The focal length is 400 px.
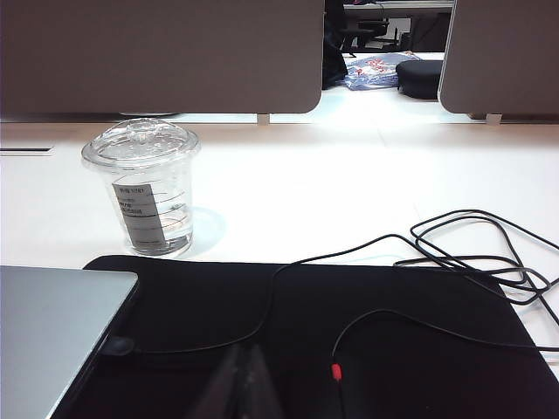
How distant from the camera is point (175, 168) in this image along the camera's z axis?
329 mm

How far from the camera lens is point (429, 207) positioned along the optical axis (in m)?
0.45

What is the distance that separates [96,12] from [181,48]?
0.442ft

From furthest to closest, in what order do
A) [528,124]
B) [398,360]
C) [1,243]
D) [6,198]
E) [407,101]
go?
[407,101] > [528,124] > [6,198] > [1,243] > [398,360]

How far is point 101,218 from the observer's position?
44.0 cm

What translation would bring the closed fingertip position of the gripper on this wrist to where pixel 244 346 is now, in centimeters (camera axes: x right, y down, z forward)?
(-1.8, 5.9, 17.9)

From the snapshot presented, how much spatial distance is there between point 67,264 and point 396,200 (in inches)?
13.88

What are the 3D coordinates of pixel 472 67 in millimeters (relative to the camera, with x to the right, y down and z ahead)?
(302, -226, 642)

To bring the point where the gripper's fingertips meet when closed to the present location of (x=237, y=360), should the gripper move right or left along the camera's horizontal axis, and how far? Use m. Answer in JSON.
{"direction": "left", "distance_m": 0.023}

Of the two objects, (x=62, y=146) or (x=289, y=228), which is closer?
(x=289, y=228)

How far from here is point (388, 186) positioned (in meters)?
0.50

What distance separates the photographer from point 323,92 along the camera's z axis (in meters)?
0.91

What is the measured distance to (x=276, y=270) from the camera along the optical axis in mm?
347

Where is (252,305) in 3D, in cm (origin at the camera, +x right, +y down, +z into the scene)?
(-2.5, 7.6, 31.0)

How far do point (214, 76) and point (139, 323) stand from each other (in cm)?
47.4

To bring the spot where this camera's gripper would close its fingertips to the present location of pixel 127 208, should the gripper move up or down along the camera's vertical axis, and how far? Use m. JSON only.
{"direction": "up", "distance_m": 0.037}

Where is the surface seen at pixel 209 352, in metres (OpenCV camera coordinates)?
(-0.051, 0.098, 0.272)

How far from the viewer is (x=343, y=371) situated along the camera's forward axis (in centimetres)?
25.6

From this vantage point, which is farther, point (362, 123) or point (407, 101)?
point (407, 101)

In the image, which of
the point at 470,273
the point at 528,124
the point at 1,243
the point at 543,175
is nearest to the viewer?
the point at 470,273

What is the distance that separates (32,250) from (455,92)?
0.64 meters

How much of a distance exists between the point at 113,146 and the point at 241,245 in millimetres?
146

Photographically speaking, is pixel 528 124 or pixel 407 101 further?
pixel 407 101

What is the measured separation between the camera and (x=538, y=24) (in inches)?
23.44

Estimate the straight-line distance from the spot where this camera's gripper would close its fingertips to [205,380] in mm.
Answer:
178

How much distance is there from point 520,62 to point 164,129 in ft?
1.89

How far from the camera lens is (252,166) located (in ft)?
1.83
